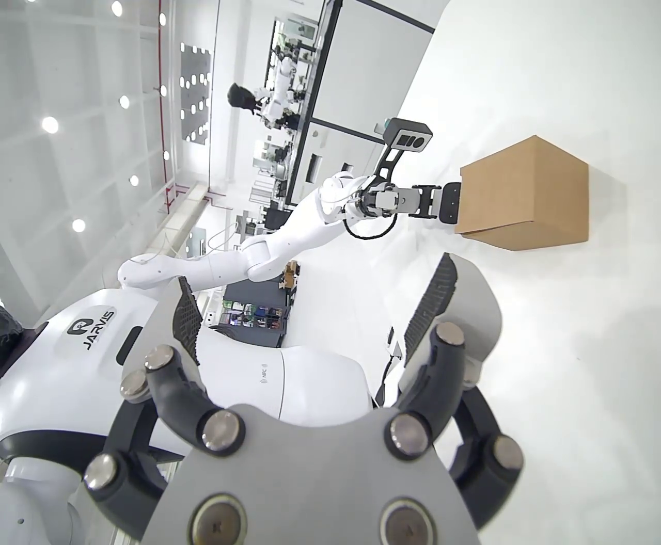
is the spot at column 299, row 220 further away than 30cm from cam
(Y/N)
Y
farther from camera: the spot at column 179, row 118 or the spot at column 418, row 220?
the spot at column 179, row 118
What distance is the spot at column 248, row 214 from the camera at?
about 643.2cm
